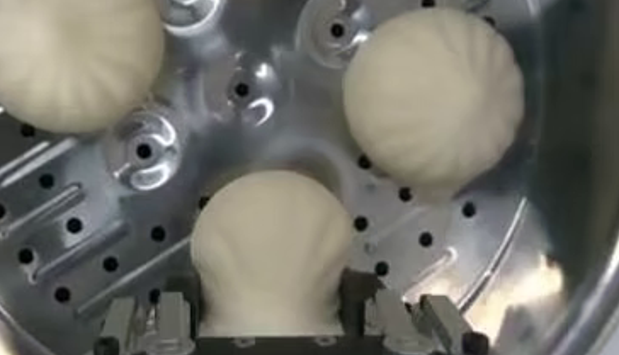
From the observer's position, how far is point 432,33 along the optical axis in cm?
22.7

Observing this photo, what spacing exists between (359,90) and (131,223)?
0.114 meters

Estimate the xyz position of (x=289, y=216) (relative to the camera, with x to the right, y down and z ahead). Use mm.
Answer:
(-8, 15, 221)

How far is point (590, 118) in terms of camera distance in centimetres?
22.5

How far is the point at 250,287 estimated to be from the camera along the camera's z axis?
0.211 m

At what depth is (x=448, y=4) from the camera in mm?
257

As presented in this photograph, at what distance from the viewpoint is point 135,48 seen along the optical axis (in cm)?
20.6

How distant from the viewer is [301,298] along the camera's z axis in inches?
8.36

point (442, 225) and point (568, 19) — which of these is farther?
point (442, 225)

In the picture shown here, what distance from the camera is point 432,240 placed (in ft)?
0.868

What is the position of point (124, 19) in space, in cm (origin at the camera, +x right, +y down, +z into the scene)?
(-6.9, -5.9, 20.1)

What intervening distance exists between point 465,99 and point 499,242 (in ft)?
0.251

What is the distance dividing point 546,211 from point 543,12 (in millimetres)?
83

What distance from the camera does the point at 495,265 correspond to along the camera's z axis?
0.259 metres

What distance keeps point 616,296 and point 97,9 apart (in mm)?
206

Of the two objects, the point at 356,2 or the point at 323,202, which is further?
the point at 356,2

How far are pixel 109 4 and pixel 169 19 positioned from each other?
0.148 ft

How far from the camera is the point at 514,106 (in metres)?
0.225

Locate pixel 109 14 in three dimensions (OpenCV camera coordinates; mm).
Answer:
(-74, -60, 198)

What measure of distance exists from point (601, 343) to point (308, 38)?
0.162 metres

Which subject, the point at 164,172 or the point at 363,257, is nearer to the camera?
the point at 164,172
